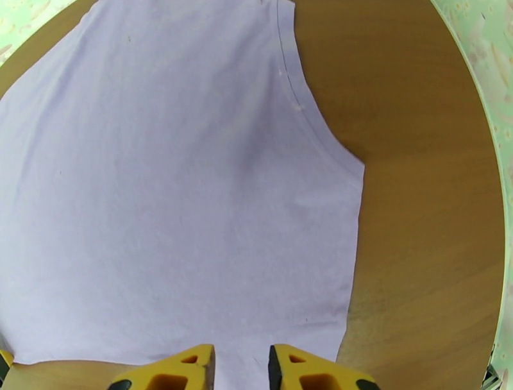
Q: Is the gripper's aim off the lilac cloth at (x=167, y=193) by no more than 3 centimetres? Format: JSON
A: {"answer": false}
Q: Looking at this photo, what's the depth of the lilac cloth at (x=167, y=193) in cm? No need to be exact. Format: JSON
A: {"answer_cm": 22}
